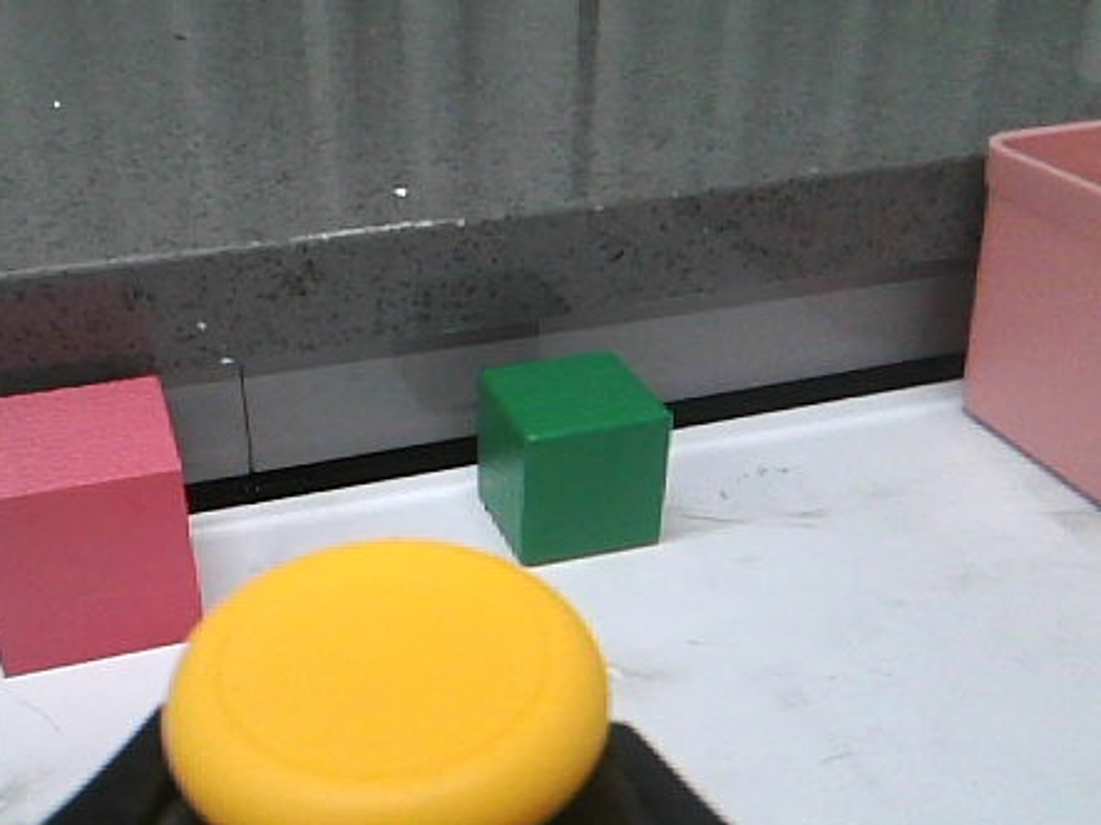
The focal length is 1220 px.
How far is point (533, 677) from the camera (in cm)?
10.2
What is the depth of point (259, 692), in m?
0.10
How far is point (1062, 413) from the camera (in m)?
0.41
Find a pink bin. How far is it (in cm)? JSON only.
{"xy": [1087, 304], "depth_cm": 39.2}
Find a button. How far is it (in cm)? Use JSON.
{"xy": [386, 711], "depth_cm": 9.8}
